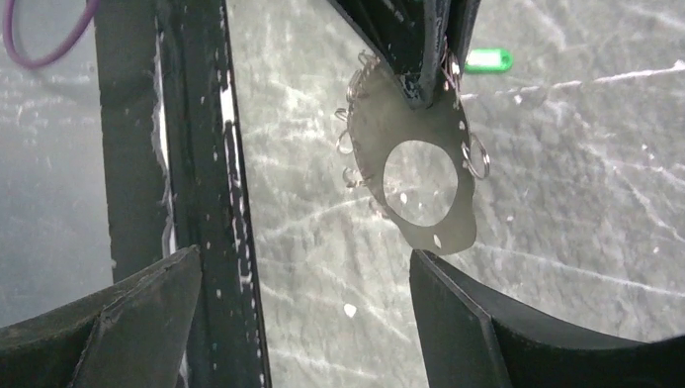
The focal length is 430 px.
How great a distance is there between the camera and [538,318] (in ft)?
0.278

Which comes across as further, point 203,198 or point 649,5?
point 649,5

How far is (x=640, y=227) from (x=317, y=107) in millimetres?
304

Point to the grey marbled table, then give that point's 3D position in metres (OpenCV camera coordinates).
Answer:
(587, 216), at (0.215, 0.020, 0.386)

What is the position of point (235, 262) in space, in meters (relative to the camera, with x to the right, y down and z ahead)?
(-0.091, 0.058, 0.357)

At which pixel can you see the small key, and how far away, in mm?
(487,59), 402 mm

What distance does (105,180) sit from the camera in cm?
35.9

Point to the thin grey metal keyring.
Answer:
[387,117]

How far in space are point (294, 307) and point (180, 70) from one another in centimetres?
23.4

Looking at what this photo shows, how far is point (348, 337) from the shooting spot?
353mm

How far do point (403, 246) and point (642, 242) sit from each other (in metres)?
0.212

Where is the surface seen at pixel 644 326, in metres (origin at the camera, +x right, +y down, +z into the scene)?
(0.257, 0.113, 0.372)

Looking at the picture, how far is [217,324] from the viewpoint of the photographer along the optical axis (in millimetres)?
346

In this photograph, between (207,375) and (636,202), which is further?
(636,202)

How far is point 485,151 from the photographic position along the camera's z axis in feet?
1.276

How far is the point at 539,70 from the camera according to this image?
16.07 inches

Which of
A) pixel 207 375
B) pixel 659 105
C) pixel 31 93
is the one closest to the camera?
pixel 207 375

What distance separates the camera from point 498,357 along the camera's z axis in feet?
0.249

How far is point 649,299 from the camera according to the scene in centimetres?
37.6

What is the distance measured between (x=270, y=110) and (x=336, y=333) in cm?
20.2
